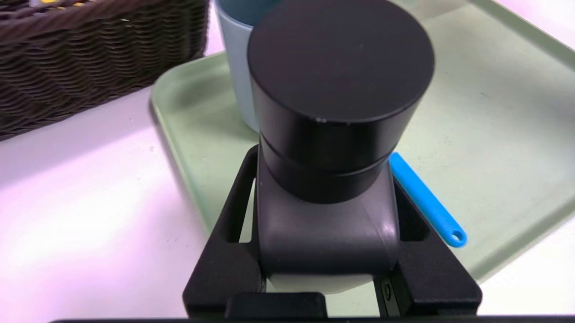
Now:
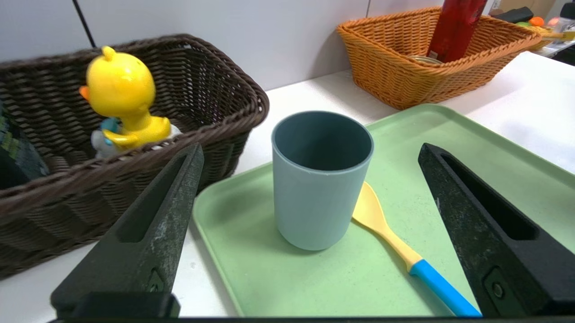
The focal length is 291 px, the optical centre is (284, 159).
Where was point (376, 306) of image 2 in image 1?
hidden
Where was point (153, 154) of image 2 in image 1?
[72, 11]
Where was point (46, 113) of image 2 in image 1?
out of view
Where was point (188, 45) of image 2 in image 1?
out of view
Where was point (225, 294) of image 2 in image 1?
[179, 178]
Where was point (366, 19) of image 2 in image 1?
out of view
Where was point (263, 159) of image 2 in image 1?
hidden
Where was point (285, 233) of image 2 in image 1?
[247, 117]
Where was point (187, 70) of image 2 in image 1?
out of view
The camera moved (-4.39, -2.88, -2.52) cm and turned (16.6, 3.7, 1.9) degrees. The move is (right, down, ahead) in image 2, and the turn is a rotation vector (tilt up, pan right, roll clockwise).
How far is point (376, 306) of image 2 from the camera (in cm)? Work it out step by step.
Same point in image 1: hidden, so can't triangulate
Depth by eye ~ 22.3 cm
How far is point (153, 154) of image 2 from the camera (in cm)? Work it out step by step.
Same point in image 1: (72, 11)
Lens distortion: small
Corrected for the turn = (72, 11) rotated by (-16.6, -3.7, -1.9) degrees = (61, 108)
Shift in x = 61 - 153 = -92 px
Pixels from centre = 61 - 284 = -223 px
Depth = (focal length * move right - pixels from centre * move ahead) / shift = (291 * (-4.39) - (-223) * (-2.52)) / (-92) = (-1277.49 - 561.96) / (-92) = -1839.45 / (-92) = 20.0 cm
